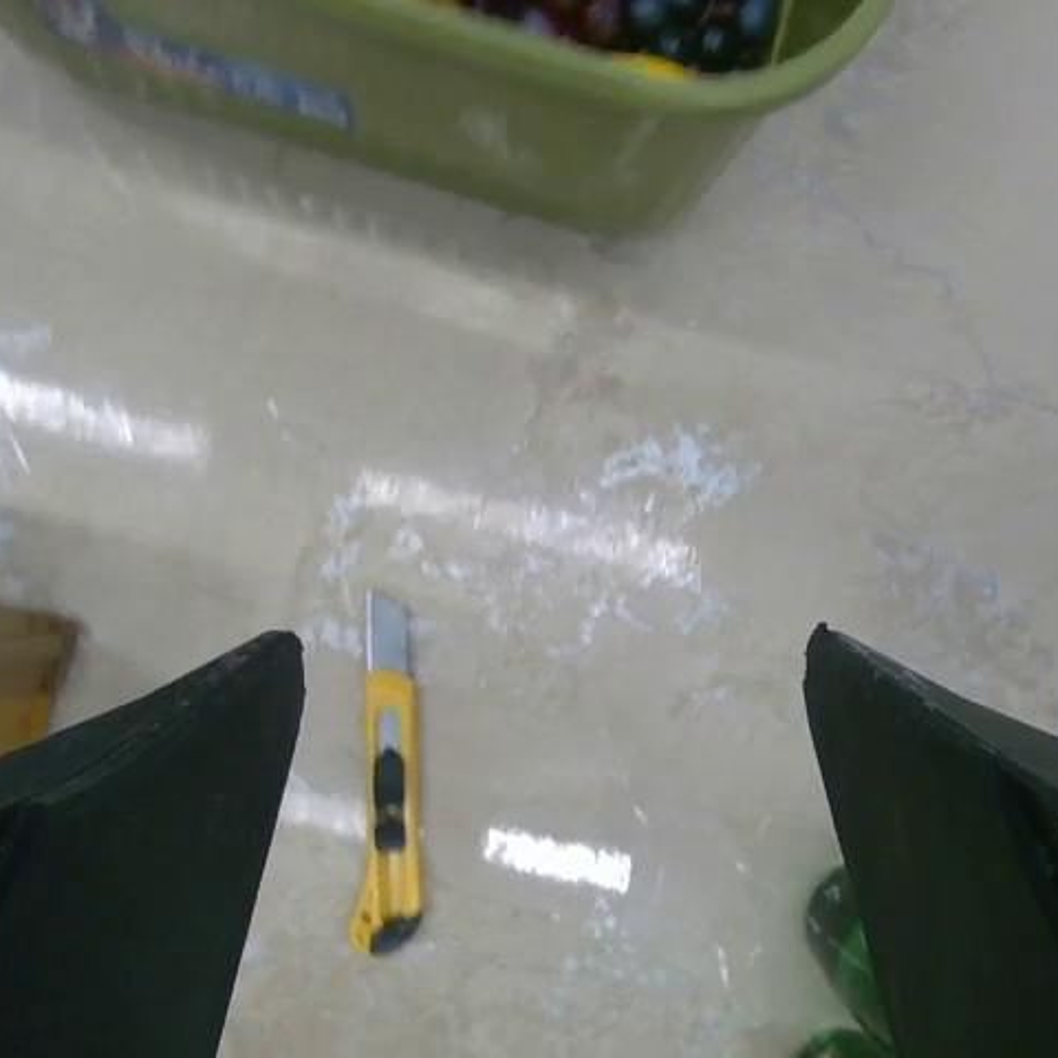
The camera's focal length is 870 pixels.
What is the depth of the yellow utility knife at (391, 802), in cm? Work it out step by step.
Real size ≈ 15.9 cm
Opposite edges: (383, 954), (402, 606)
Size in pixels = √((402 − 383)² + (954 − 606)²) = 349 px
Distance = focal length × real size ÷ size in pixels = 870 × 15.9 ÷ 349 = 39.6 cm
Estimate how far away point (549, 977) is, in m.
0.408
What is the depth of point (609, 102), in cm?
27.2
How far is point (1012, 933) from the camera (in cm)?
8.1
